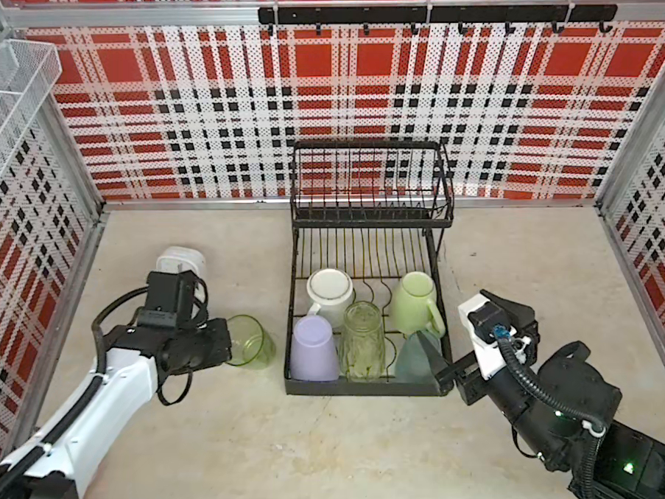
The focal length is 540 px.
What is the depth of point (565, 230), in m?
1.206
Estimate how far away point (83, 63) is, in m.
1.006
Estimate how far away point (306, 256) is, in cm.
110.8
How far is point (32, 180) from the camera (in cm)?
104.3
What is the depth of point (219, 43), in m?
0.981
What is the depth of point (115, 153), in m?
1.177
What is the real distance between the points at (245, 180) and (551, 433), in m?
0.901
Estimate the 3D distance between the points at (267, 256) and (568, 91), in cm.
69.3
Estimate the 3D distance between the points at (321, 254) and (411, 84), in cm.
38.2
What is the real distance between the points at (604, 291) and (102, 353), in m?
0.937
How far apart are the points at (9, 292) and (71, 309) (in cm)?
14.2
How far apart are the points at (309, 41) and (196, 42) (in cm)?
20.5
